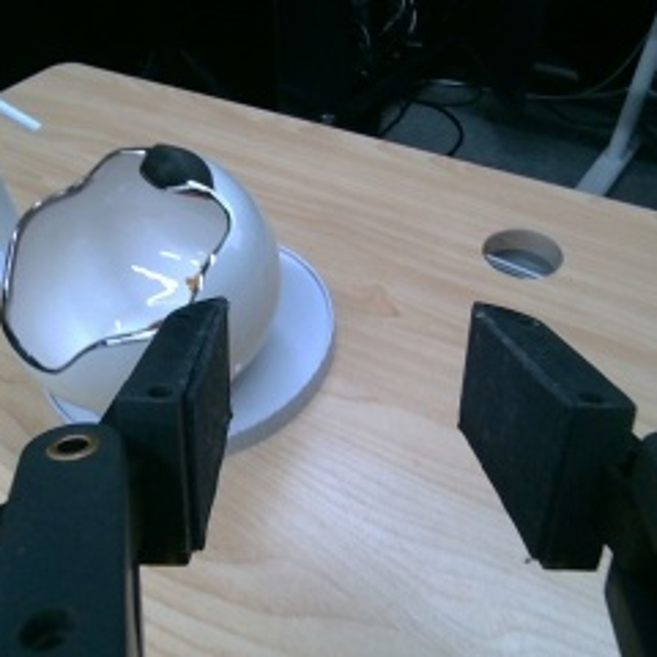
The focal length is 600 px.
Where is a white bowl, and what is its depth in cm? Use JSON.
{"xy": [149, 239], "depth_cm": 32.5}
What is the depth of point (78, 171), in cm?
49.6
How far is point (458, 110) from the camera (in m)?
1.759
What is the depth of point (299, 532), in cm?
26.6
